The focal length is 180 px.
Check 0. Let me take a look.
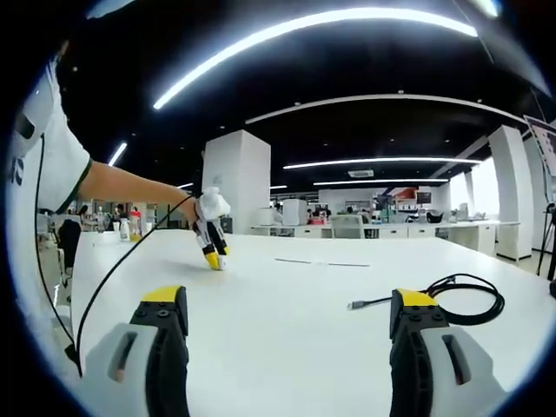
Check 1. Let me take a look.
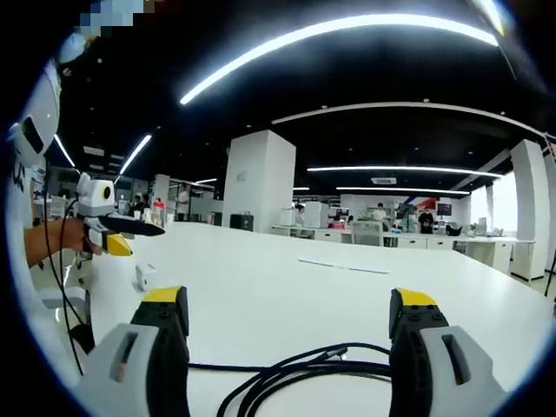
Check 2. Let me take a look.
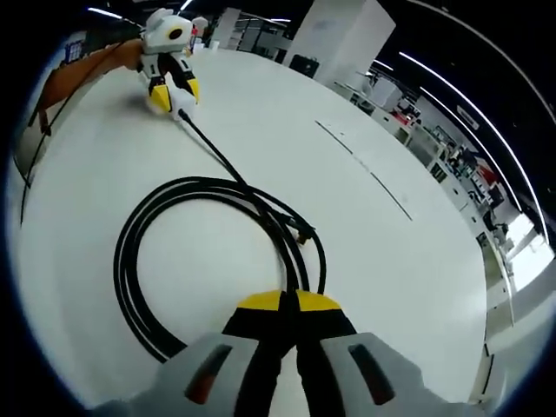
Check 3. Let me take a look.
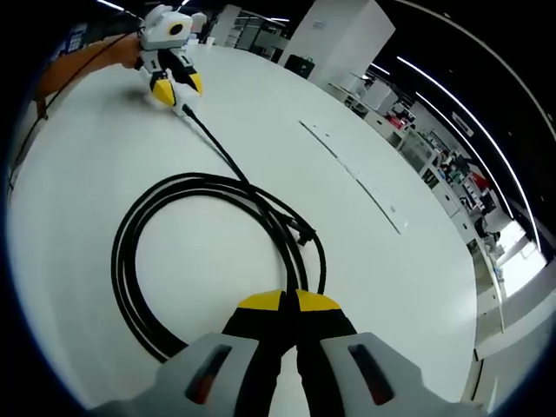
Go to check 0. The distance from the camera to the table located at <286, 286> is 35 cm.
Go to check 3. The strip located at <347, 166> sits 32 cm from the camera.
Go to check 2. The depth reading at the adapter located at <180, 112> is 19 cm.
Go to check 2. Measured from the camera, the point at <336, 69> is 223 cm away.
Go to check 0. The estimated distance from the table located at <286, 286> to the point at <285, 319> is 13 cm.
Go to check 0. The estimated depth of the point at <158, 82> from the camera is 159 cm.
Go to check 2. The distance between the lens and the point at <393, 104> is 190 cm.
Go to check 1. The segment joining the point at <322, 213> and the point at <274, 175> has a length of 136 cm.
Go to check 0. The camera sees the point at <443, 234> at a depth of 220 cm.
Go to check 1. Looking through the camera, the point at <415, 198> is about 487 cm away.
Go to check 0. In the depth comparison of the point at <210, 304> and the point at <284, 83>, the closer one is the point at <210, 304>.
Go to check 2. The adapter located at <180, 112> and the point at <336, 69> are 313 cm apart.
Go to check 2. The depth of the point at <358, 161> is 34 cm.
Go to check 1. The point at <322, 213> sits 280 cm from the camera.
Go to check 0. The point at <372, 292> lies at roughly 29 cm from the camera.
